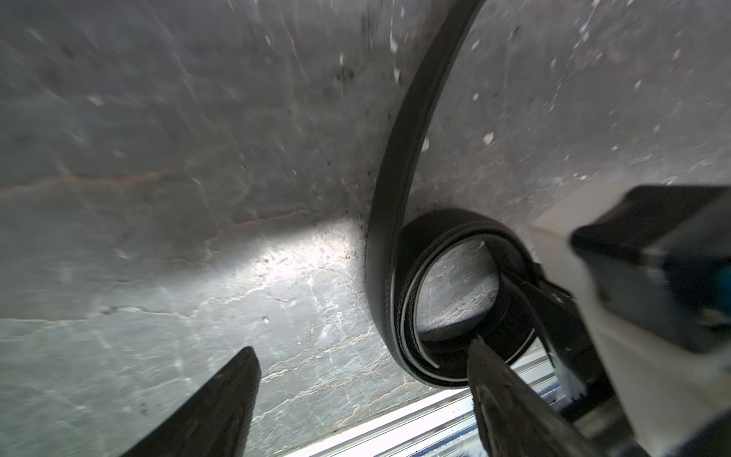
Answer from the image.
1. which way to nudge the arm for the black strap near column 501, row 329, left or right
Right.
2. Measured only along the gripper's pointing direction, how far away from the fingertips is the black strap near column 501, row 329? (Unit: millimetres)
84 millimetres.
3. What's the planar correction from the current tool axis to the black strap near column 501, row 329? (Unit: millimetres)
Right: 109 millimetres and down: 77 millimetres.
